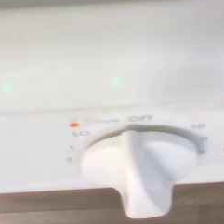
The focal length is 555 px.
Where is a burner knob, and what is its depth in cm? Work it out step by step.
Location: (141, 166)
Opposite edges: (81, 173), (181, 176)
Size in the image = sqrt((181 - 81)**2 + (176 - 173)**2) = 100 px
Physical size ~ 4.3 cm
Distance from the camera = focal length * physical size / size in the image = 555 * 4.3 / 100 = 23.9 cm
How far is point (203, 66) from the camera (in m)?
0.192
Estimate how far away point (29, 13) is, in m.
0.189
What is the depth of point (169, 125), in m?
0.224
